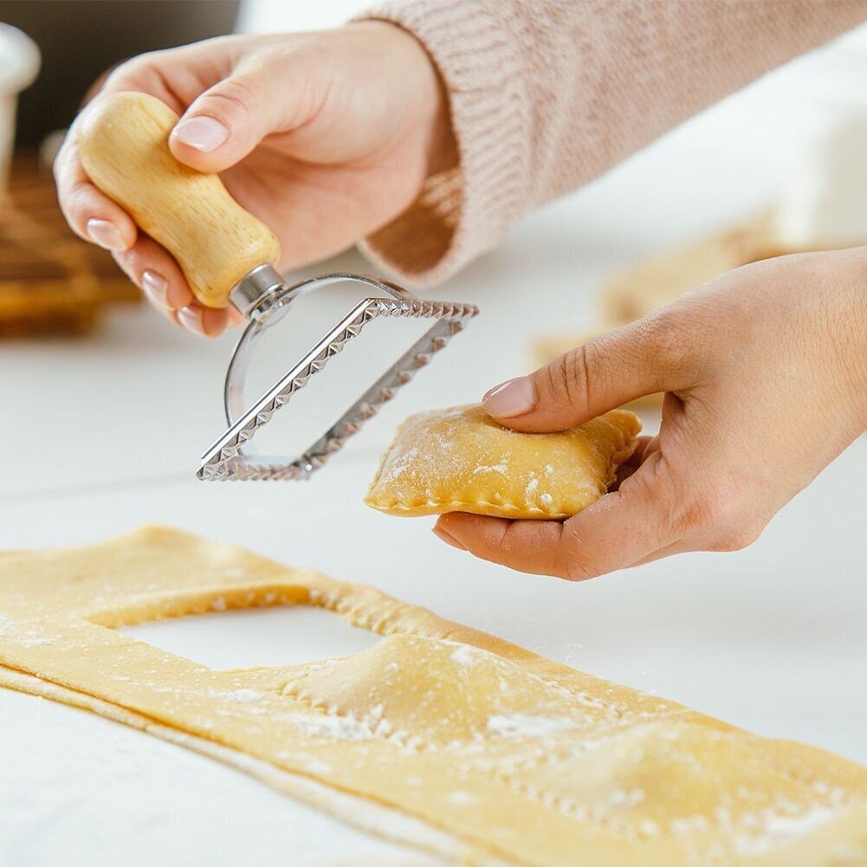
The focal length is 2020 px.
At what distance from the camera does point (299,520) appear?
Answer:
~609 millimetres.
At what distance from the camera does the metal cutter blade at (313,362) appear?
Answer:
~477 millimetres.
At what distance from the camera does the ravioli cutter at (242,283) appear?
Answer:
~503 millimetres.
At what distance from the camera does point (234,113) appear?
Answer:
~523 millimetres.
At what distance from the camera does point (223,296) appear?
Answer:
~508 millimetres.
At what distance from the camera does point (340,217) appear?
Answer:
~643 millimetres.
